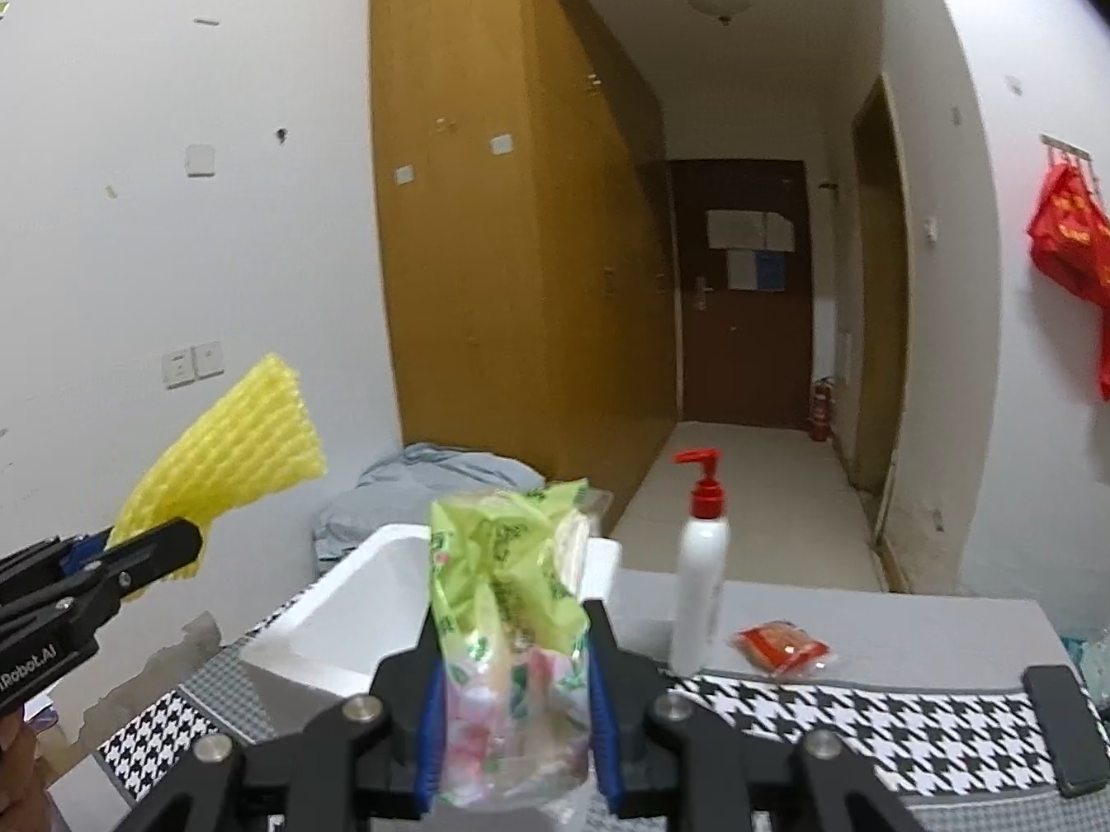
Find the depth of the green printed plastic bag seen at (514, 622). I need it in inches. Reply in plain English.

In camera coordinates, the green printed plastic bag seen at (514, 622) has a depth of 4.2 inches.

I'm wondering how far the white foam box seen at (341, 631) is from the green printed plastic bag seen at (514, 622). I need it in inches. Reply in plain English.

From the green printed plastic bag seen at (514, 622) to the white foam box seen at (341, 631) it is 9.1 inches.

Jaw opening for the green printed plastic bag seen at (514, 622), in inches? Reply in plain English.

To fit around the green printed plastic bag seen at (514, 622), the fingers should spread 1.2 inches.

